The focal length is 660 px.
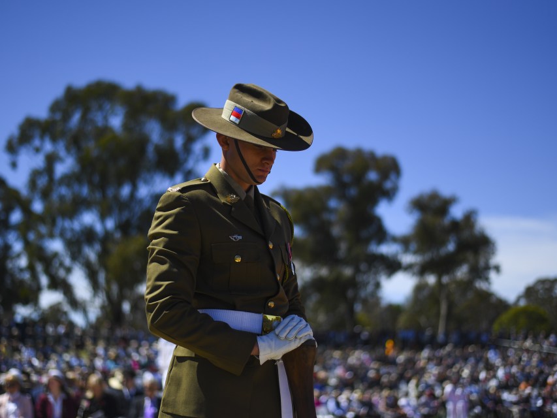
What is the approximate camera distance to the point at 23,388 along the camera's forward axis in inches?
303

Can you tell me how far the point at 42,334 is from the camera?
2061cm

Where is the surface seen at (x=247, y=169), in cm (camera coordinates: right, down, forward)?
(-11, -15, 242)

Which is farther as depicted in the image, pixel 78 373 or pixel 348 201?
pixel 348 201

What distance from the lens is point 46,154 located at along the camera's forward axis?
33.0 m

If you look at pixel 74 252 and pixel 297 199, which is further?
pixel 297 199

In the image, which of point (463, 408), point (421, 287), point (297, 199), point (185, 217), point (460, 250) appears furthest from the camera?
point (297, 199)

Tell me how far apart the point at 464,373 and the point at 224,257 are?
18844 millimetres

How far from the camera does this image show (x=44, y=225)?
105 feet

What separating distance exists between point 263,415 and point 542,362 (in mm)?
6149

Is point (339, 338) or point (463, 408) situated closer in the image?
point (463, 408)

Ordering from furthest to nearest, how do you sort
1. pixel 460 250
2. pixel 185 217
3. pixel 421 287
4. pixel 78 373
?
pixel 421 287 > pixel 460 250 > pixel 78 373 > pixel 185 217

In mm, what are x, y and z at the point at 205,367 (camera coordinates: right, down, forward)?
(-247, 534, 2224)

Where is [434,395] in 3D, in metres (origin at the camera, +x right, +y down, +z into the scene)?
(4.33, 5.17, 18.37)

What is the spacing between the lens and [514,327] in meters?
9.30

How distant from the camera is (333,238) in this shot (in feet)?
127

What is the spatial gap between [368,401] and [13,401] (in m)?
11.4

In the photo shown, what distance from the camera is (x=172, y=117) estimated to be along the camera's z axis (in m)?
33.2

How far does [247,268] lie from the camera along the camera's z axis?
2.34m

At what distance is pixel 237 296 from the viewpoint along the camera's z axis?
2.30m

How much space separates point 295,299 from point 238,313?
434 millimetres

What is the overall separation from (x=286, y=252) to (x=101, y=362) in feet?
52.9

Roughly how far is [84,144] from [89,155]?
5.35 ft
